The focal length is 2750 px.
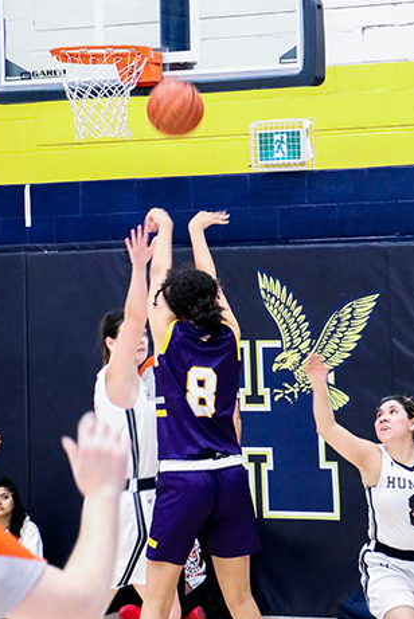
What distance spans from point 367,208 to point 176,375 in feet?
27.8

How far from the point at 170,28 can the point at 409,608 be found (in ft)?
21.6

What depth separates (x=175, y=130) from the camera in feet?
53.6

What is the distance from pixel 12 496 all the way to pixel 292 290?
8.75 ft

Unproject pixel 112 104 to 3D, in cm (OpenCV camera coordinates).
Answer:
(-64, -140, 1870)

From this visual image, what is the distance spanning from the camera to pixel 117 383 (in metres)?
11.3

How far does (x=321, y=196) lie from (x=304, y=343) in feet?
3.68

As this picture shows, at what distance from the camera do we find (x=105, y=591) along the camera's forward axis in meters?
4.16

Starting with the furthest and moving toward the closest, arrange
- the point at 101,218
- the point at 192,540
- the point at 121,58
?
the point at 101,218
the point at 121,58
the point at 192,540

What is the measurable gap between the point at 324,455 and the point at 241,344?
40.2 inches

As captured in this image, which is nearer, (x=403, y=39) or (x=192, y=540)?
(x=192, y=540)

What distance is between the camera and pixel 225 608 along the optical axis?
17671mm

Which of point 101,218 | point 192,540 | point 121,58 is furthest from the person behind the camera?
point 101,218

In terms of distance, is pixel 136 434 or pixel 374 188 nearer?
pixel 136 434

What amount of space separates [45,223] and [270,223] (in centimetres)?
212

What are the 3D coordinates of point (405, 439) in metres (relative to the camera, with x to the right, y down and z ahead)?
(0.88, 0.58, 12.28)

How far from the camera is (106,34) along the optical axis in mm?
17692

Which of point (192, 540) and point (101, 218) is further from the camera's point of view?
point (101, 218)

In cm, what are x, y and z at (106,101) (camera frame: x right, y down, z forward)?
(-67, -140, 1852)

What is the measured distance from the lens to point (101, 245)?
67.9 feet

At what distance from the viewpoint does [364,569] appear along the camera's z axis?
12.2 m

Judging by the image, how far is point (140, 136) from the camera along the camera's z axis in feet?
68.0

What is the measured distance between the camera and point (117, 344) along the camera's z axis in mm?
11099
